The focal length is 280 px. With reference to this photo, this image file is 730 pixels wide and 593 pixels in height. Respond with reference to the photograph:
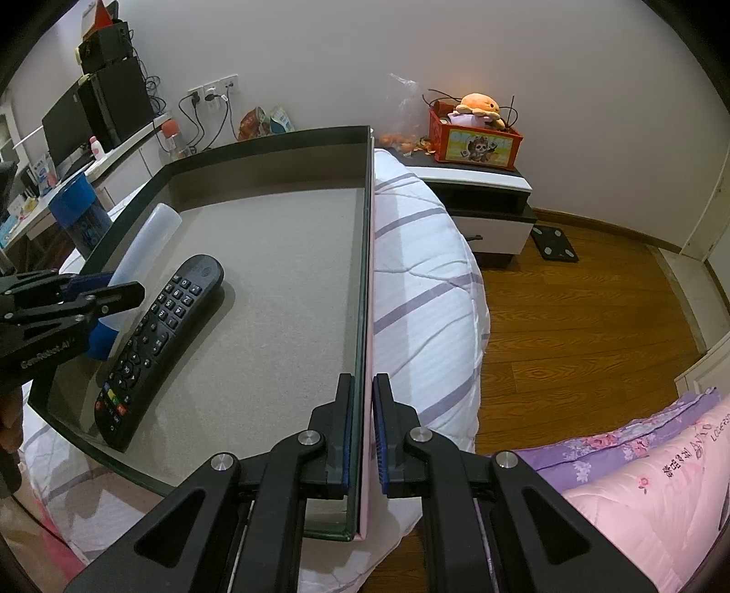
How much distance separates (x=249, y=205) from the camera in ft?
0.811

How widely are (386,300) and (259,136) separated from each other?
110.5 cm

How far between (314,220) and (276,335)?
10.9 cm

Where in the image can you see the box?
[366, 273]

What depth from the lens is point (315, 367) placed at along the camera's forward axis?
152mm

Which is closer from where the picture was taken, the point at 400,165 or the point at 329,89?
the point at 400,165

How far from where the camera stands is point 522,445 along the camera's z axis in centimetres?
71.6

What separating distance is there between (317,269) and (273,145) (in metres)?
0.147

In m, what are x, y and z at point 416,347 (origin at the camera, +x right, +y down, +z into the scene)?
(0.033, 0.020, 0.158)

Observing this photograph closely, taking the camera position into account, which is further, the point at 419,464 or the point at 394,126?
the point at 394,126

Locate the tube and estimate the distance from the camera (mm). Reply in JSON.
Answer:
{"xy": [146, 247], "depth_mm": 159}

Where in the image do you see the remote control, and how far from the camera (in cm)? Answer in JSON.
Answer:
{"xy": [160, 342], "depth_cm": 14.7}

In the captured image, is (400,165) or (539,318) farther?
(539,318)

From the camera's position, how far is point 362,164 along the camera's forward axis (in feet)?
0.789

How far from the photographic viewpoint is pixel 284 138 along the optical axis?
8.82 inches

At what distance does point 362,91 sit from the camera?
85.5 cm

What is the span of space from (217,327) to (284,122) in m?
1.067

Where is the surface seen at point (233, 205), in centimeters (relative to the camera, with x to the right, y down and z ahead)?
(-12.7, -10.8, 25.0)

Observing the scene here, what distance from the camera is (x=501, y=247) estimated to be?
105.2 cm

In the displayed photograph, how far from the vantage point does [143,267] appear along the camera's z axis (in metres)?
0.163
